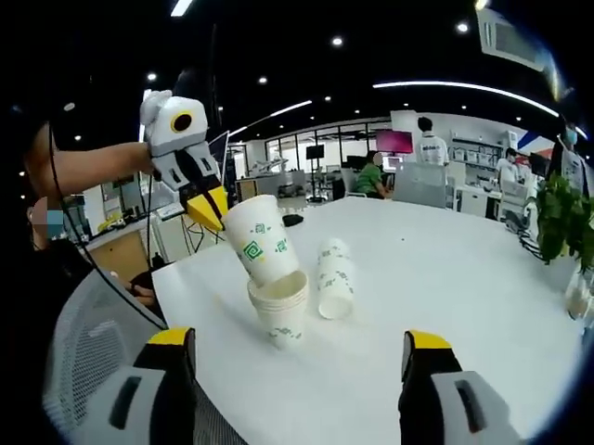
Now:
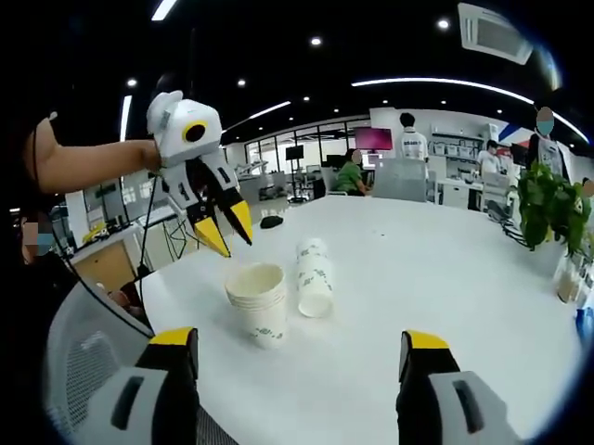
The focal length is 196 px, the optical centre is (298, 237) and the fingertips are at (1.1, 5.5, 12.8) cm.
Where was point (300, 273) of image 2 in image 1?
[321, 274]
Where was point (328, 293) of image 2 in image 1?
[349, 296]
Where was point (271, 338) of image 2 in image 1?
[290, 338]
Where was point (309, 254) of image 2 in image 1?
[331, 255]
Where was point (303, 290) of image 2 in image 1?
[323, 291]
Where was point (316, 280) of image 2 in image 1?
[337, 282]
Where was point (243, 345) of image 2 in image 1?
[260, 344]
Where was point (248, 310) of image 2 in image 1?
[265, 309]
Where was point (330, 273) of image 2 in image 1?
[351, 275]
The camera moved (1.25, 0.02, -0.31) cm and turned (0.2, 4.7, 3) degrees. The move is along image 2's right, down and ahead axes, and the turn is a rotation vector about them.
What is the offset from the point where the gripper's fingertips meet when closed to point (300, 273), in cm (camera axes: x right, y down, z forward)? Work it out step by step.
Same point in image 1: (321, 274)
Lens distortion: small
Corrected for the turn = (321, 274) rotated by (-0.2, -4.7, -3) degrees = (307, 274)
Disparity in x = 307 − 300 = 7 px, too small to triangulate
Estimated depth ≈ 32.3 cm
Right of the camera = (x − centre x) × depth ÷ focal length = (300 − 298) × 32.3 ÷ 196 = 0.3 cm
Down from the camera = (y − centre y) × depth ÷ focal length = (273 − 237) × 32.3 ÷ 196 = 5.9 cm
Offset = (right, down, depth) − fingertips = (0.3, 5.9, 32.3) − (1.1, 5.5, 12.8) = (-0.8, 0.4, 19.5) cm
Between the fingers? no
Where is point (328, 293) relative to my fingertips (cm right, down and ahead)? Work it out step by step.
Same point in image 1: (349, 296)
Lens distortion: small
Corrected for the turn = (349, 296) rotated by (-0.2, -4.7, -3) degrees = (335, 293)
Disparity in x = 335 − 328 = 7 px, too small to triangulate
Estimated depth ≈ 28.1 cm
Right of the camera ≈ 4.5 cm
Down from the camera ≈ 8.3 cm
Offset = (right, down, depth) − fingertips = (4.5, 8.3, 28.1) − (1.1, 5.5, 12.8) = (3.4, 2.8, 15.3) cm
Between the fingers? no
